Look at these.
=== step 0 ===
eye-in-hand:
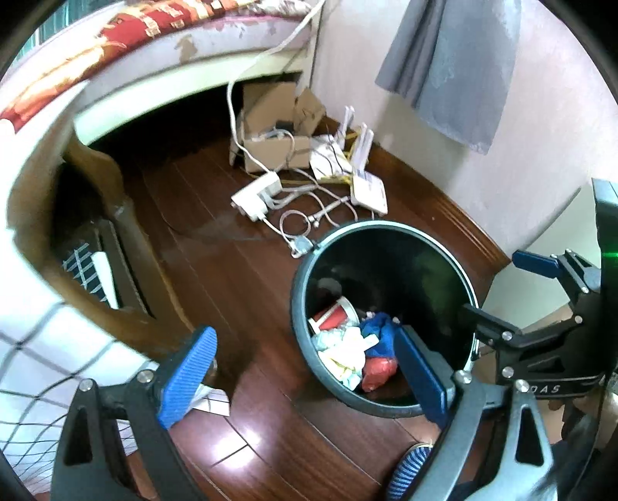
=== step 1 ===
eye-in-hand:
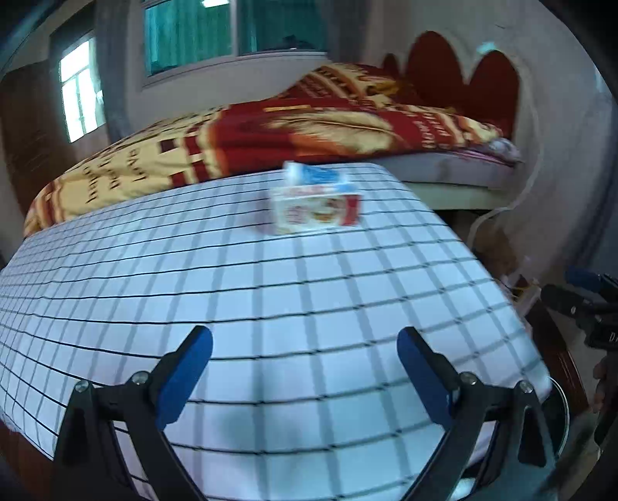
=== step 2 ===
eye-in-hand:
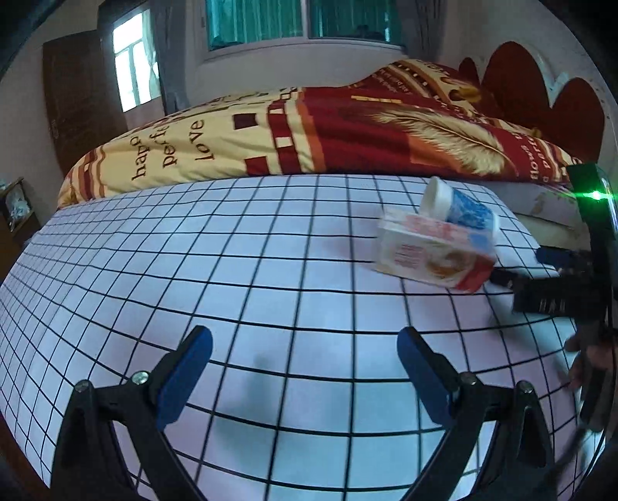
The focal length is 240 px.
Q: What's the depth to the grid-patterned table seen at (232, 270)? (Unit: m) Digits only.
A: 0.228
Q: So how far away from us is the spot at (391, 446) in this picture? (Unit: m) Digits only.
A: 0.106
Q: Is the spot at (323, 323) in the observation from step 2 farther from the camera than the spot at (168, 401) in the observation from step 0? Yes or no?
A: yes
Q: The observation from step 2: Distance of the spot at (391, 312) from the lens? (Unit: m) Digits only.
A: 0.180
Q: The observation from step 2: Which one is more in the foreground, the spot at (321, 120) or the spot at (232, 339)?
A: spot at (232, 339)
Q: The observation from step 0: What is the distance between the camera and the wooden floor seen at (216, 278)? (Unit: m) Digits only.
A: 0.501
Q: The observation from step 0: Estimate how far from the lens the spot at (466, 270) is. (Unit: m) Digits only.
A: 0.574
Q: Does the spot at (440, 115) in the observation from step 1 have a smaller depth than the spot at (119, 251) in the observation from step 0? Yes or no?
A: no
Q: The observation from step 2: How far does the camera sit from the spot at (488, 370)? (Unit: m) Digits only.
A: 0.127
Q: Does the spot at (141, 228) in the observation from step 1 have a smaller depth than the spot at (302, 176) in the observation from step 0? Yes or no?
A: yes
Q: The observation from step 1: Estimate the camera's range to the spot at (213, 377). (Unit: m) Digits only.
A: 0.161
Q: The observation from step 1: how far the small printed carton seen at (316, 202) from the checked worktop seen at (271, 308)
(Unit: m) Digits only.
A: 0.137
